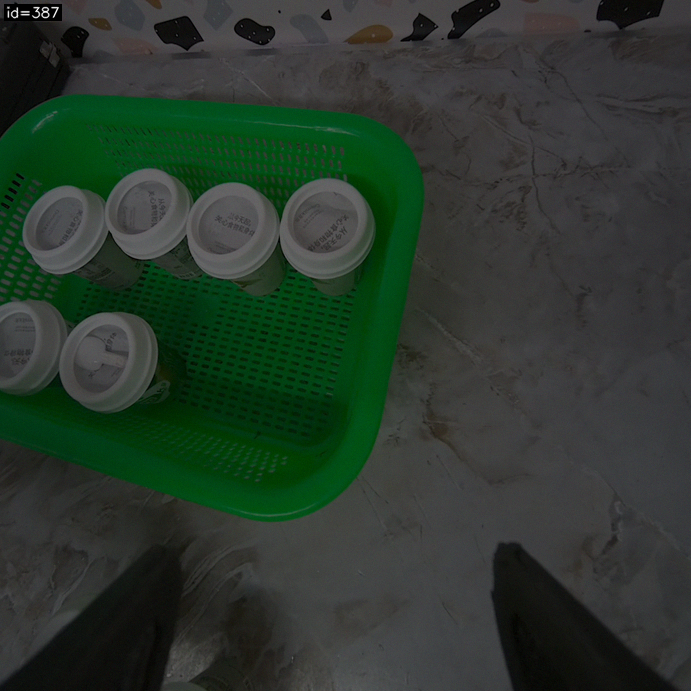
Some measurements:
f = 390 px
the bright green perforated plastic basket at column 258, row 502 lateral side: Left.
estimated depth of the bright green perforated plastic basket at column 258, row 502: 22.5 centimeters.
